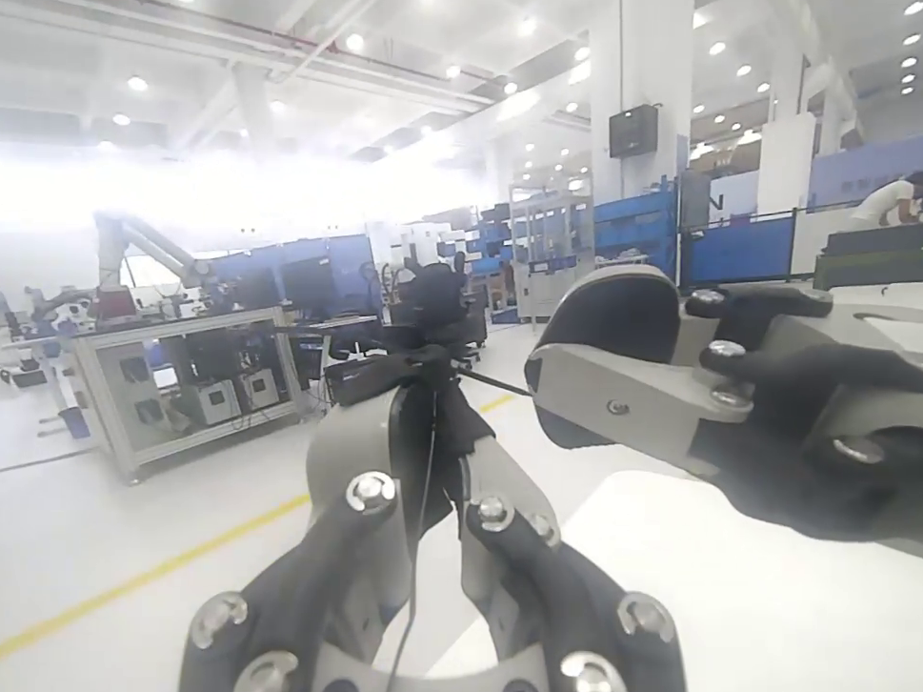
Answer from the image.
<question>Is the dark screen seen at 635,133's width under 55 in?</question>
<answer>yep</answer>
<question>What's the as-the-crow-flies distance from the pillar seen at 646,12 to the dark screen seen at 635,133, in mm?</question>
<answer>1653 mm</answer>
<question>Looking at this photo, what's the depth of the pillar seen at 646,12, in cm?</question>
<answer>614.0 cm</answer>
